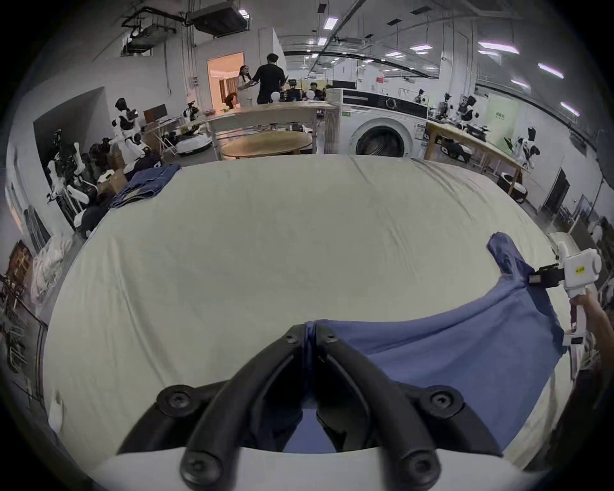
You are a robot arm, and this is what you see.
The spot at pixel (185, 179) is at a depth of 20.9 inches.
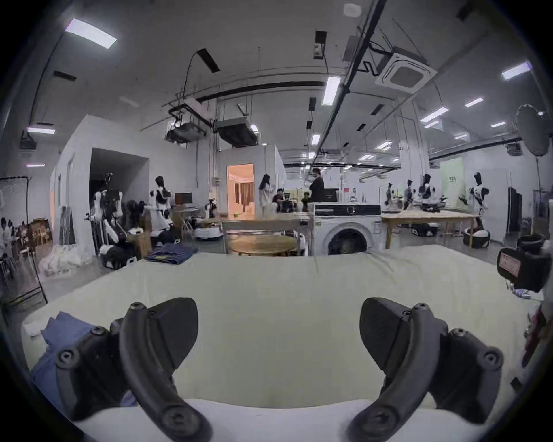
The spot at pixel (186, 158) is at a depth of 207.6 inches.
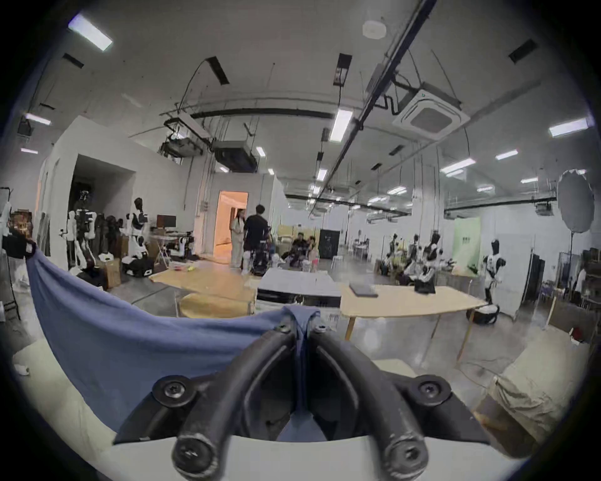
The spot at pixel (370, 214) is at a depth of 290.8 inches.
